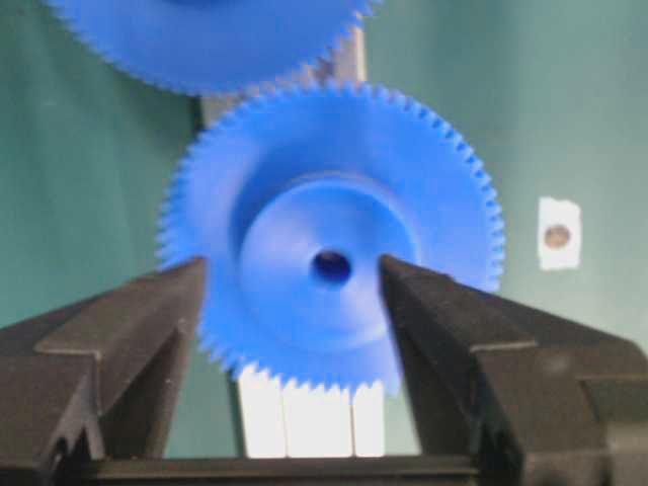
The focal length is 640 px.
### Estimate, in the real 3D scene, the distance from point (250,406) to point (54,228).
Taking depth into account, point (250,406) and point (54,228) are 4.8 inches apart.

### How much further from the lens than point (452,407) is point (547,213)?
Measured from the camera, point (547,213) sits behind point (452,407) by 6.2 inches.

### quick check: point (538,408) or point (250,406) closer to cam?
Looking at point (538,408) and point (250,406), what sits nearer the lens is point (538,408).

### Work out how far point (355,448) is from the camera's viewpoint.
Relative to the camera, point (355,448) sits at a depth of 11.8 inches.

### Looking at this photo, what's the depth of point (54,228)?
Point (54,228) appears at a camera distance of 11.6 inches.

### Work out how far point (547,213) is from point (355,448).
A string stretched from point (547,213) to point (355,448) would measure 5.4 inches.

### Estimate the real-world distance between point (452,407) and point (113,264).
Point (452,407) and point (113,264) sit about 8.3 inches from each other.

### What's the z-distance of point (113,264) from the camera?
The distance between the lens and point (113,264) is 11.8 inches.

